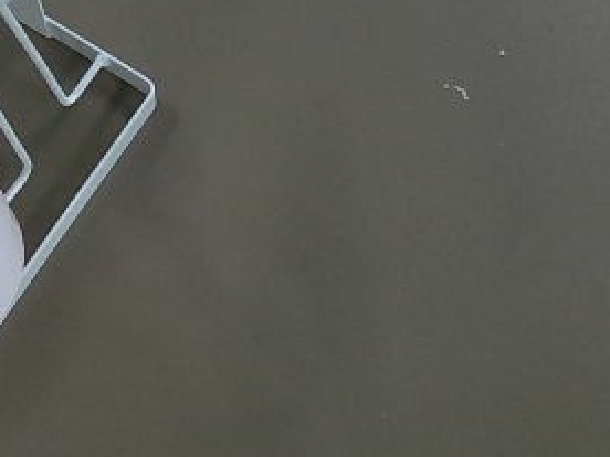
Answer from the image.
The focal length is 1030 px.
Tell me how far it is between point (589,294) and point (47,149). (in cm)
Looks like 22 centimeters.
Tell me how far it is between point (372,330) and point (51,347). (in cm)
Looks like 12 centimeters.
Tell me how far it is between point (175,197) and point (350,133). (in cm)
Looks like 8 centimeters.
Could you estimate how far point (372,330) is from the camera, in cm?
Somewhere near 41 centimeters.
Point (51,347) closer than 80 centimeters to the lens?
Yes
